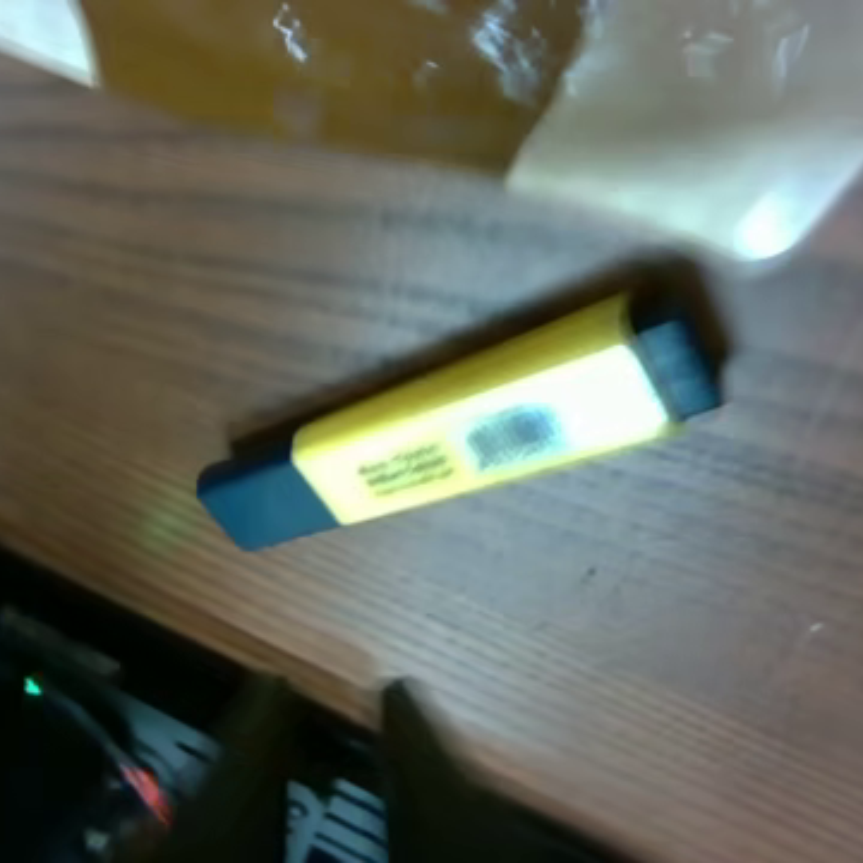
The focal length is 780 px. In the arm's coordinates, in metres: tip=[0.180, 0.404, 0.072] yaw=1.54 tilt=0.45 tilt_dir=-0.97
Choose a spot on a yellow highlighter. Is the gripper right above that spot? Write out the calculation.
Yellow highlighter: pixel (593, 384)
Going straight down, the gripper lands at: (480, 400)
Error right in the image ≈ 0.019 m
Error up in the image ≈ 0.009 m
Image right, in the arm's axes = (cos(yaw), sin(yaw)) = (cos(1.54), sin(1.54)) = (0.031, 1.000)
Image up, in the arm's axes = (-sin(yaw), cos(yaw)) = (-1.000, 0.031)
Move = error right · image right + error up · image up = 0.019 · (0.031, 1.000) + 0.009 · (-1.000, 0.031) = (-0.008, 0.019) m
Goal = tip + move = (0.180, 0.404) + (-0.008, 0.019) = (0.172, 0.423) m
Distance to move = √((-0.008)² + 0.019²) = 0.021 m
Lined up (within 0.02 m)? 0.021 ≥ 0.02, so no
